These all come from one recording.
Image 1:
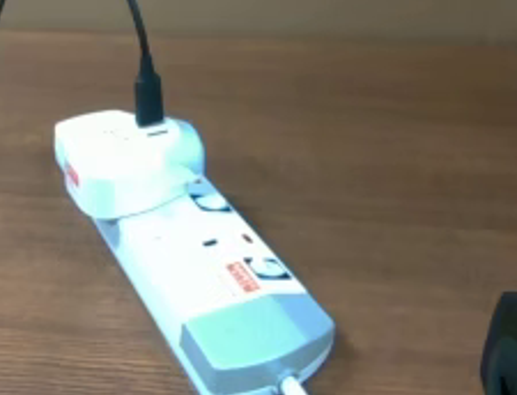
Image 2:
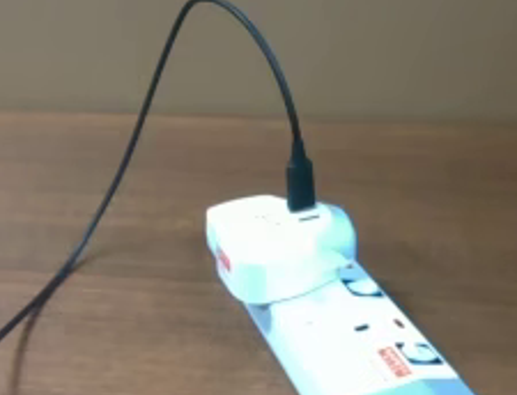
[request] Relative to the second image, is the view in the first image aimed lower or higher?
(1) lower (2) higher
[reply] 1
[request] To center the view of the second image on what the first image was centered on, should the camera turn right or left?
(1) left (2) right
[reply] 2
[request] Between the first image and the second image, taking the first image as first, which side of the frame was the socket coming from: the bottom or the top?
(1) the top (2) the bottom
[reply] 1
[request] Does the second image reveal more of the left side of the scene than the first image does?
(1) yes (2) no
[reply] 1
